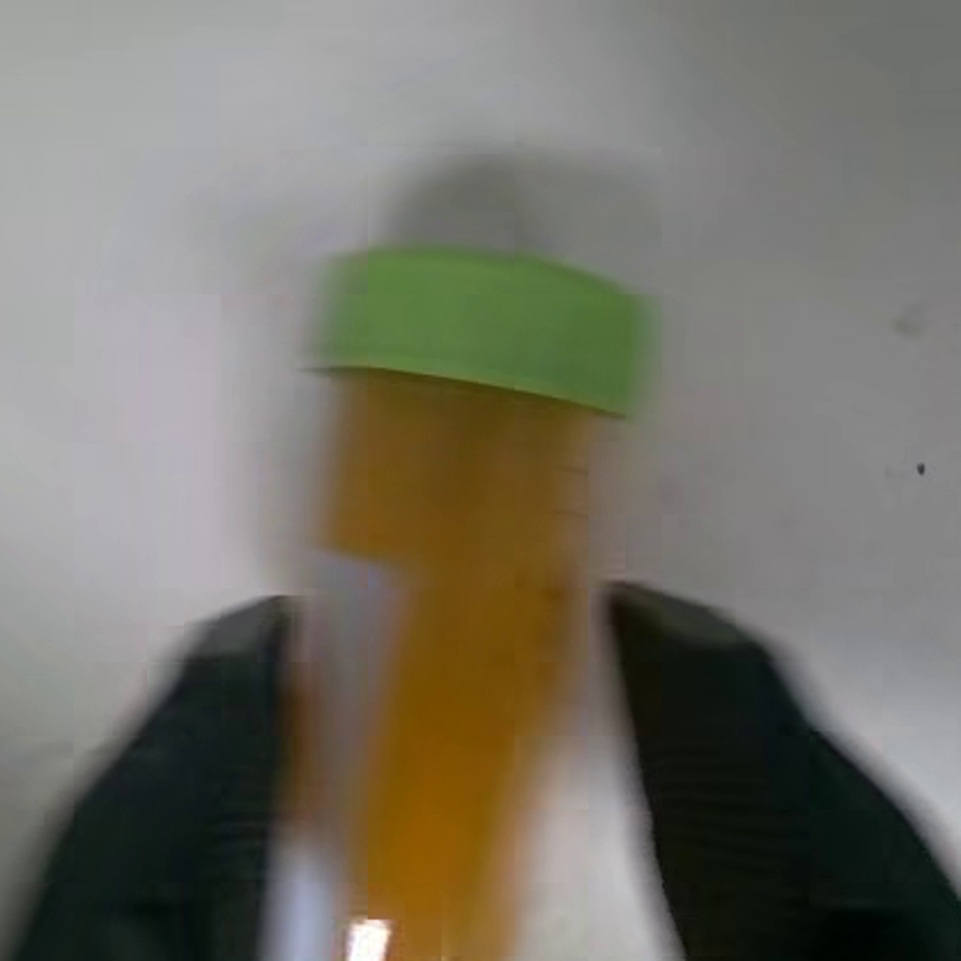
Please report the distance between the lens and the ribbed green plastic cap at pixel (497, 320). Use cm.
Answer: 8.5 centimetres
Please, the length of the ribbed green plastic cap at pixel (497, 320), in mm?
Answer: 34 millimetres
